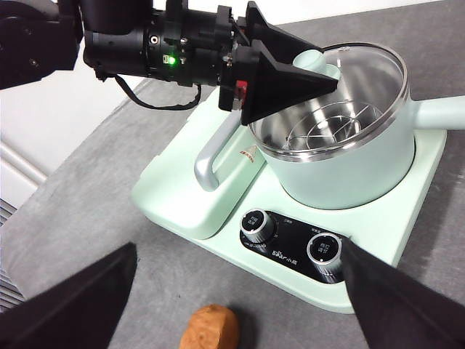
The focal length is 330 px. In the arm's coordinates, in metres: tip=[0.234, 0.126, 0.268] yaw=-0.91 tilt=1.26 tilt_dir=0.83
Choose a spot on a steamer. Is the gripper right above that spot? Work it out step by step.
Steamer: pixel (342, 174)
Where the gripper would land: below the image
Offset right in the image: about 0.039 m
Offset up in the image: about 0.150 m
Image right, in the arm's axes = (cos(yaw), sin(yaw)) = (cos(-0.91), sin(-0.91)) = (0.614, -0.790)
Image up, in the arm's axes = (-sin(yaw), cos(yaw)) = (0.790, 0.614)
Move = offset right * image right + offset up * image up = 0.039 * (0.614, -0.790) + 0.150 * (0.790, 0.614) = (0.142, 0.061) m
New position = tip + move = (0.234, 0.126) + (0.142, 0.061) = (0.376, 0.187) m
Distance to move = sqrt(0.142^2 + 0.061^2) = 0.155 m
Lined up (within 0.02 m)? 0.155 >= 0.02, so no
